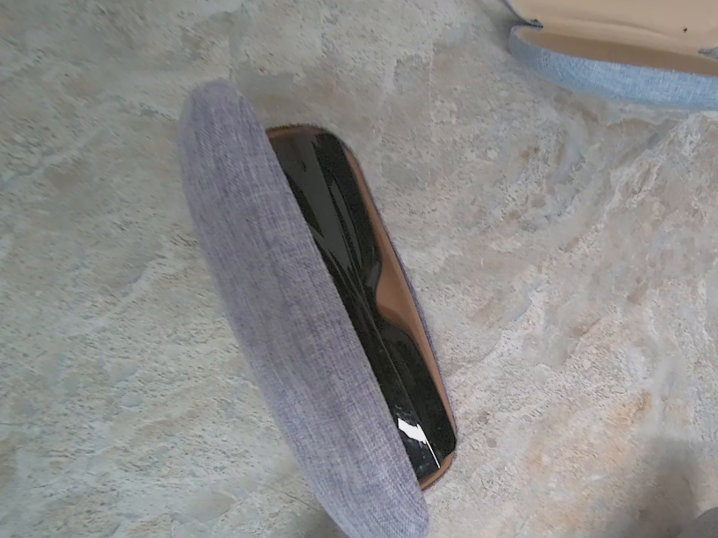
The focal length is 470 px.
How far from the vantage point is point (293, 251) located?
15.1cm

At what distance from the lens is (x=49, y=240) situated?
0.704ft

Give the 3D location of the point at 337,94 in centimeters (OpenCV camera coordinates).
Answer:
(-0.7, -7.3, 23.6)

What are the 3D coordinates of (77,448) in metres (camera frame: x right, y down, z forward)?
(-0.106, 0.067, 0.206)

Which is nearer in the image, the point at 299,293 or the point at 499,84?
the point at 299,293

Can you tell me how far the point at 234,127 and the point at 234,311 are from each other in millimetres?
58

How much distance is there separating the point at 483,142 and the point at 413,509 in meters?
0.171

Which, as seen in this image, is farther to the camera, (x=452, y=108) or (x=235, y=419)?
(x=452, y=108)

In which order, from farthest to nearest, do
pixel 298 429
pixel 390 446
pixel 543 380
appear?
pixel 543 380 → pixel 298 429 → pixel 390 446

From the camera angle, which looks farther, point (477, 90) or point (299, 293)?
point (477, 90)

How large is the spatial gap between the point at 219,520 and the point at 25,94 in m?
0.172

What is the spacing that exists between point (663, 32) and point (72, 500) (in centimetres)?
36.1

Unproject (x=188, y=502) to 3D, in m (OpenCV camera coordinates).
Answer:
(-0.068, 0.092, 0.208)

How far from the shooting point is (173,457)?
0.209 meters

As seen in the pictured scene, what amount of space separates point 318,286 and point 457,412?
114 mm

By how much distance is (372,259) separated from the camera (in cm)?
21.1

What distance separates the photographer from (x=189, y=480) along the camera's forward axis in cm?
20.9

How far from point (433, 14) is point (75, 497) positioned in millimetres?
251

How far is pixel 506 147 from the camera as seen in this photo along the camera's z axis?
0.801ft

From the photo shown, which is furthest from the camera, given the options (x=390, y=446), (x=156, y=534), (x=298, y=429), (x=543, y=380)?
(x=543, y=380)

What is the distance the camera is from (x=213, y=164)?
6.25 inches

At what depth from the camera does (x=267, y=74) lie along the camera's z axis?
0.233 m

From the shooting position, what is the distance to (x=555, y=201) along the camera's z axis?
0.244 m
